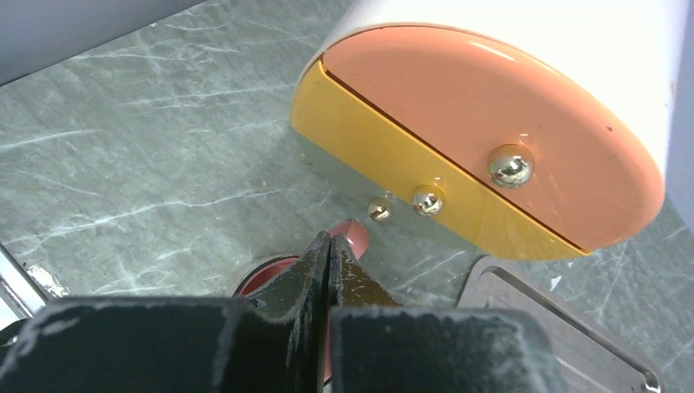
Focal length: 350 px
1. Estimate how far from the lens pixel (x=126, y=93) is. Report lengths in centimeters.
32cm.
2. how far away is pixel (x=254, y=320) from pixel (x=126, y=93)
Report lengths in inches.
14in.
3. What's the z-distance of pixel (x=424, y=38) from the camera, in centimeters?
15cm.
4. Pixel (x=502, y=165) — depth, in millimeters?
177mm.
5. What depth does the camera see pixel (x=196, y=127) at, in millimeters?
333mm.
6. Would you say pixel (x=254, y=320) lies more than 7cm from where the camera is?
No.
